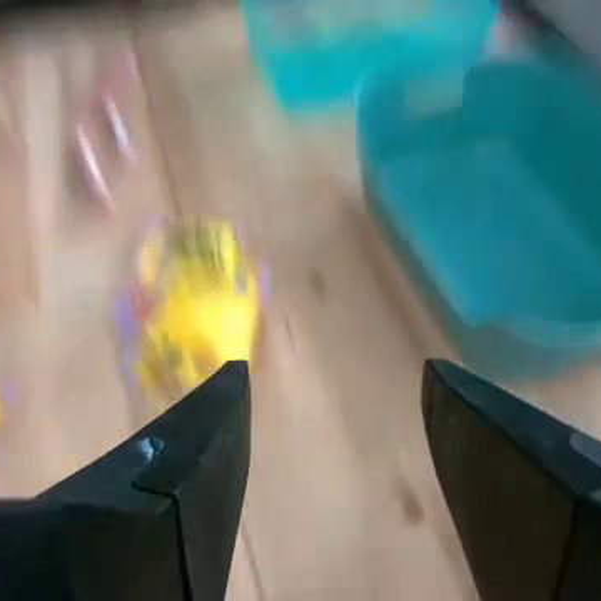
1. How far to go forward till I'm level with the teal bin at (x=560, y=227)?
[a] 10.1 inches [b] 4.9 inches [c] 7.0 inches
a
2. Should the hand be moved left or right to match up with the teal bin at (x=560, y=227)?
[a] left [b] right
b
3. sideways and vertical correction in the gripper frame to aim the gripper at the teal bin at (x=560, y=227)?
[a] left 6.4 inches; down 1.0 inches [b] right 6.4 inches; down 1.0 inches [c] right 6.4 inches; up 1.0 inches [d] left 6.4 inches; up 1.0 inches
b
